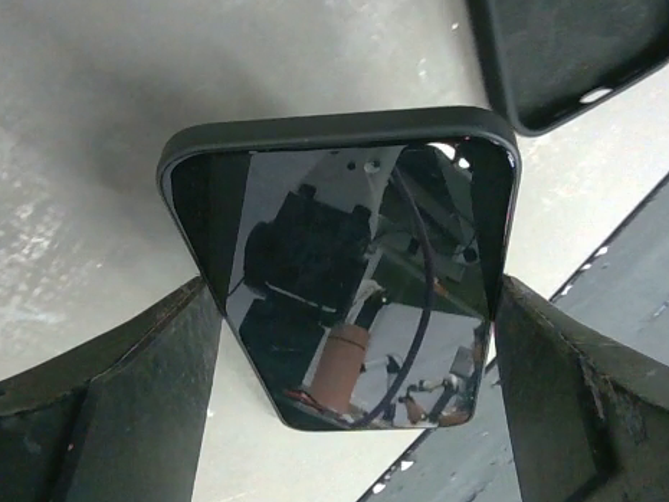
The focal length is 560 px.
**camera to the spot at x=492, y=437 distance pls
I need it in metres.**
0.279 m

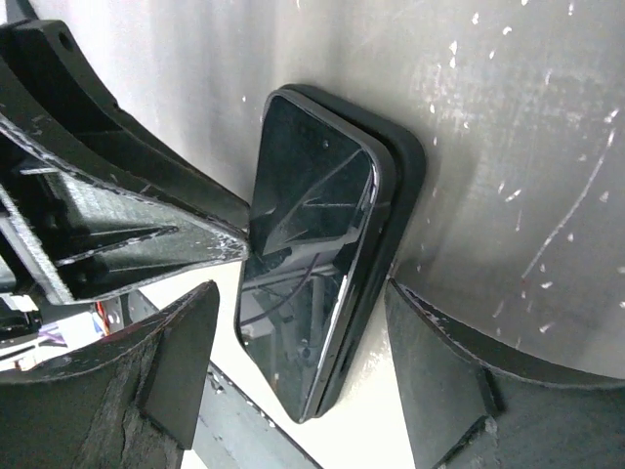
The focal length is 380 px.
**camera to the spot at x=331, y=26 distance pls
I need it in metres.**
0.143 m

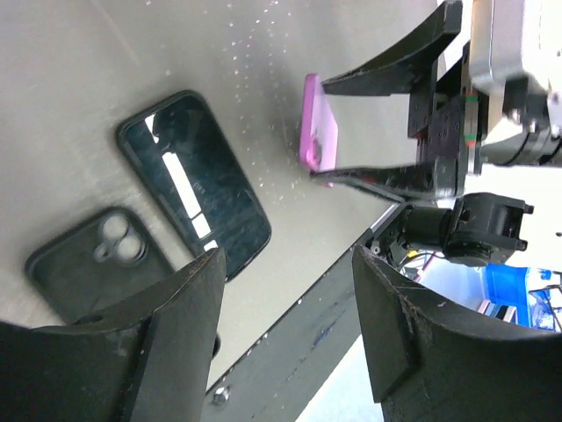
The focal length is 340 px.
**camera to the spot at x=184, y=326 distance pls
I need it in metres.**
0.094 m

